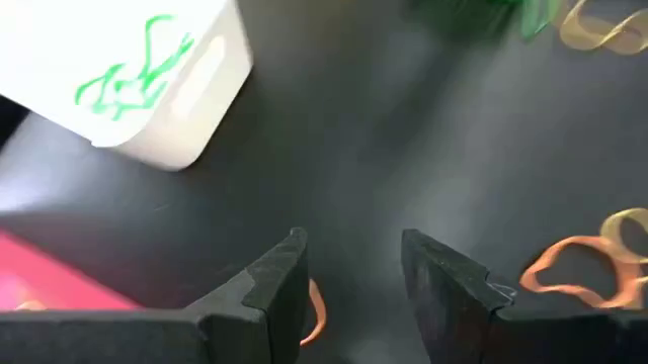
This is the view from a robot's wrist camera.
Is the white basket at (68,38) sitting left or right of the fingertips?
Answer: I'm going with left.
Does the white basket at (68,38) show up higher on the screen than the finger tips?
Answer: Yes.
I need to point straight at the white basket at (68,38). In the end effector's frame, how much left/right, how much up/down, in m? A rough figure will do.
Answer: The gripper should go 0.24 metres left and 0.08 metres up.
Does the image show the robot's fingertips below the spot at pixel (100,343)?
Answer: No.
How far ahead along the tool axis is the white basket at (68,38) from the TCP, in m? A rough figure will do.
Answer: Approx. 0.21 metres.
